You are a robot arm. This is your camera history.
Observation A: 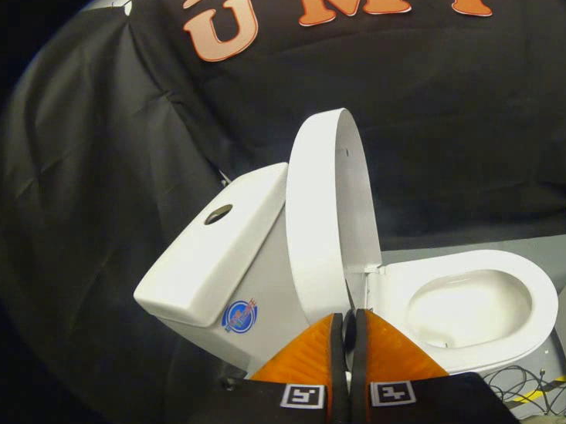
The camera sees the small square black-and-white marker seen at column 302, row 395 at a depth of 2.4 in.
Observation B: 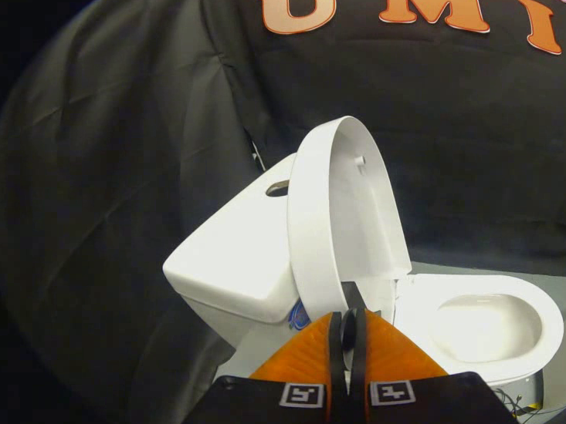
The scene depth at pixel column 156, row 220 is 33.7 in.
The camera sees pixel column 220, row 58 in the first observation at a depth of 31.3 in.
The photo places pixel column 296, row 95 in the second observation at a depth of 35.1 in.
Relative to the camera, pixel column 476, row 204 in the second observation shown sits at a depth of 31.4 in.
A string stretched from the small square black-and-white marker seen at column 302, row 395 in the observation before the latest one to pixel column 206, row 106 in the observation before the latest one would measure 45.0 in.
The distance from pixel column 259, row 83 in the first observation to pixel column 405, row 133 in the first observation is 22.9 in.
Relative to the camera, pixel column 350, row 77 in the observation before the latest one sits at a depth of 28.2 in.
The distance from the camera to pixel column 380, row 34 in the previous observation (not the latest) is 22.6 in.
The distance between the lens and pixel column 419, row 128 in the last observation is 29.2 in.
